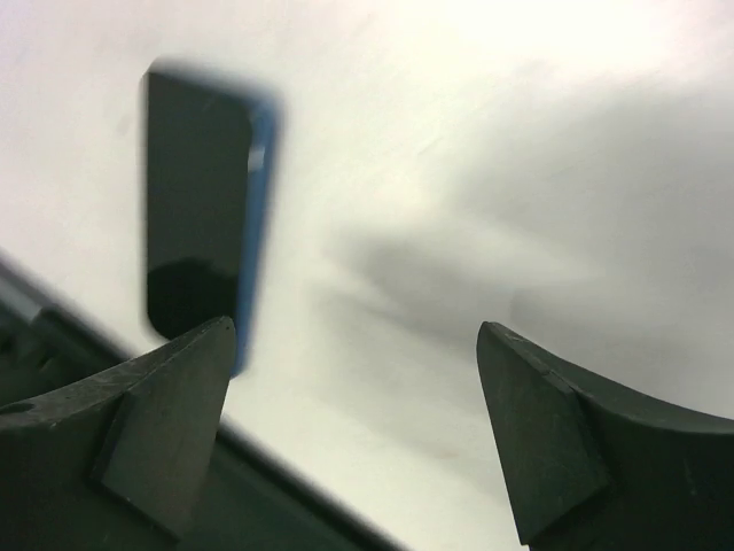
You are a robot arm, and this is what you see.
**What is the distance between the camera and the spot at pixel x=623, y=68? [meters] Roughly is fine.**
0.13 m or so.

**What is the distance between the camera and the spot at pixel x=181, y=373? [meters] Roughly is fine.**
0.11 m or so.

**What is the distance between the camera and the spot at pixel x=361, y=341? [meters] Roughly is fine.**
0.20 m or so.

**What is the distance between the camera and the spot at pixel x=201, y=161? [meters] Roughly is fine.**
0.20 m or so.

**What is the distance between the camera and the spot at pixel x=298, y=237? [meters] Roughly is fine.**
0.20 m or so.

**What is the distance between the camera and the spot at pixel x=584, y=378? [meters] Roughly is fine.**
0.10 m or so.

